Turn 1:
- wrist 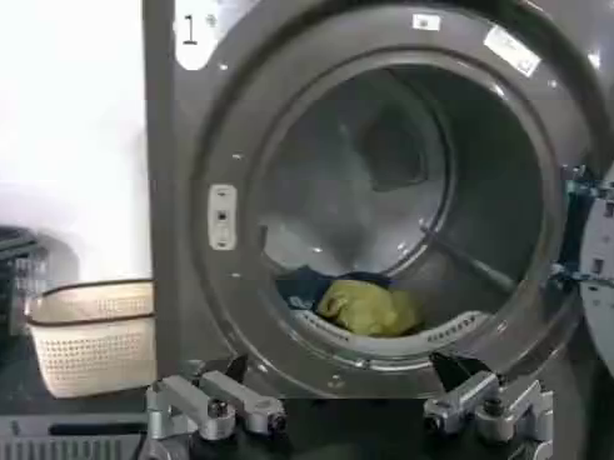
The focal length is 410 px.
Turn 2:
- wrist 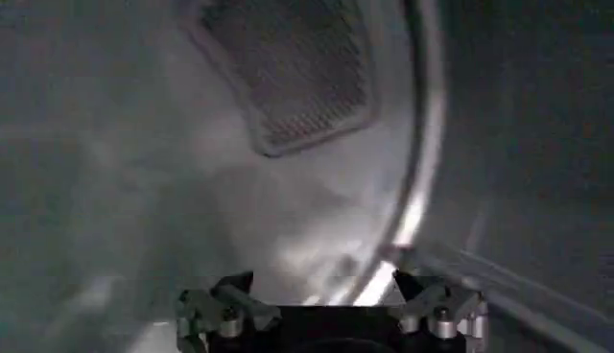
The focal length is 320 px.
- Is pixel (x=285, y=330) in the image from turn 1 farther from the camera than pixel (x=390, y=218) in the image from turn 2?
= No
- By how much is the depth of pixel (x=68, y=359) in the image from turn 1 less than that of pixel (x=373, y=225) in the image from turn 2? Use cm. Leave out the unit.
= 8.3
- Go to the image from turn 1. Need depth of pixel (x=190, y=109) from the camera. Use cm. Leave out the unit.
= 7.7
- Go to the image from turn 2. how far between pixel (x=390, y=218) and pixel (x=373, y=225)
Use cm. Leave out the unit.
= 1.4
